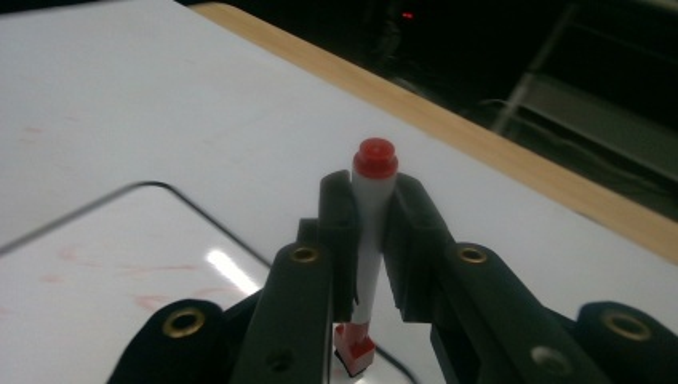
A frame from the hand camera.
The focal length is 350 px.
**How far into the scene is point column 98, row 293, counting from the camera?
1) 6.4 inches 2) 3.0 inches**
1) 6.4 inches

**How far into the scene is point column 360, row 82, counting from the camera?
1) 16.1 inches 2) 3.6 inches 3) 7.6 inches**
1) 16.1 inches

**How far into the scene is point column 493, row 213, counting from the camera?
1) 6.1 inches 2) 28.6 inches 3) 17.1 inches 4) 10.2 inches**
4) 10.2 inches

